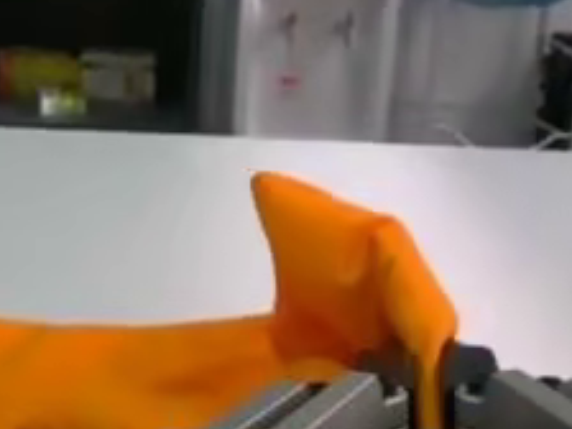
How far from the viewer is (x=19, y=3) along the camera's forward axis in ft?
5.749

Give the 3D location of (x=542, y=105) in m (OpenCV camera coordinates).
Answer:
(0.606, -0.255, 1.923)

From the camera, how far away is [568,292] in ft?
1.483

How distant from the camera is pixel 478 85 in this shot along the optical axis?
1.973 m

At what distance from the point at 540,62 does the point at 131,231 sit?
1644 millimetres

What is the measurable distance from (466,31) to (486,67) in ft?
0.338

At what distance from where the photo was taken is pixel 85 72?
1.740 m

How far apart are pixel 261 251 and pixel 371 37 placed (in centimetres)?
112.9

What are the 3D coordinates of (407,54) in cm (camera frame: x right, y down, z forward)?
(28.0, -36.5, 189.3)

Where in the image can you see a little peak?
(371,274)

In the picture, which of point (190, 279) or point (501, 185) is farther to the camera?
point (501, 185)

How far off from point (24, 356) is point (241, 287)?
0.120 metres

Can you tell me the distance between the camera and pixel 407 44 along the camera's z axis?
1.888 meters

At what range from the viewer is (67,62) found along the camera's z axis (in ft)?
5.724

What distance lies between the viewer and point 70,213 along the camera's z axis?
0.496 m

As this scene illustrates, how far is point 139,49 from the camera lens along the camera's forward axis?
1.799 m

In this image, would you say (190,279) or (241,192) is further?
(241,192)
